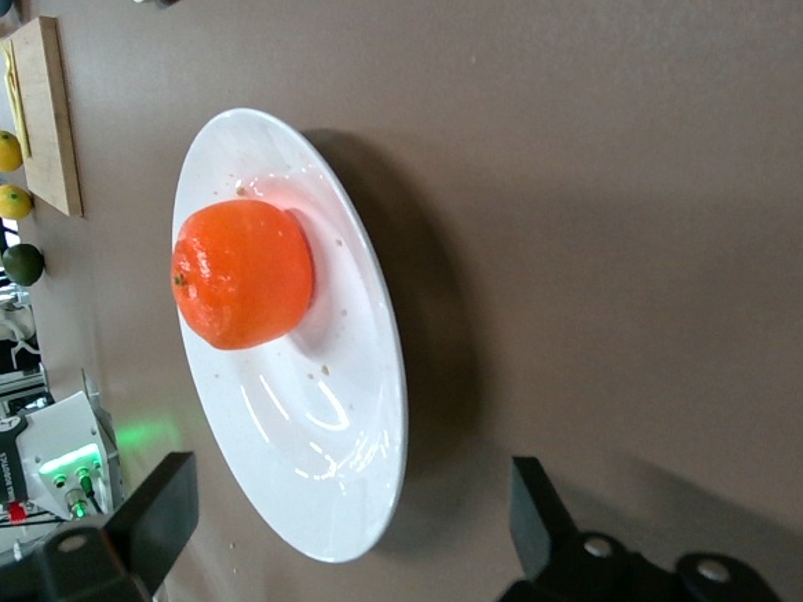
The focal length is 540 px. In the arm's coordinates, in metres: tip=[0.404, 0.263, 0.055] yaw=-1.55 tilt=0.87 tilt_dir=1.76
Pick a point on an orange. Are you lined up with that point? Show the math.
Orange: pixel (241, 254)
Spot straight below the gripper: (490, 401)
Gap right in the picture ≈ -0.111 m
Gap up in the picture ≈ 0.047 m
Picture right, in the arm's axes = (cos(yaw), sin(yaw)) = (cos(-1.55), sin(-1.55)) = (0.021, -1.000)
Picture up, in the arm's axes = (-sin(yaw), cos(yaw)) = (1.000, 0.021)
Move = gap right × picture right + gap up × picture up = -0.111 × (0.021, -1.000) + 0.047 × (1.000, 0.021) = (0.045, 0.112) m
Goal = tip + move = (0.404, 0.263) + (0.045, 0.112) = (0.449, 0.375) m
Distance to move = √(0.045² + 0.112²) = 0.121 m
Lined up (within 0.02 m)? 0.121 ≥ 0.02, so no
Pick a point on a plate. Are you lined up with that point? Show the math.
Plate: pixel (305, 408)
Spot straight below the gripper: (490, 401)
Gap right in the picture ≈ -0.127 m
Gap up in the picture ≈ -0.051 m
Picture right, in the arm's axes = (cos(yaw), sin(yaw)) = (cos(-1.55), sin(-1.55)) = (0.021, -1.000)
Picture up, in the arm's axes = (-sin(yaw), cos(yaw)) = (1.000, 0.021)
Move = gap right × picture right + gap up × picture up = -0.127 × (0.021, -1.000) + (-0.051) × (1.000, 0.021) = (-0.054, 0.126) m
Goal = tip + move = (0.404, 0.263) + (-0.054, 0.126) = (0.350, 0.389) m
Distance to move = √((-0.054)² + 0.126²) = 0.137 m
Lined up (within 0.02 m)? 0.137 ≥ 0.02, so no
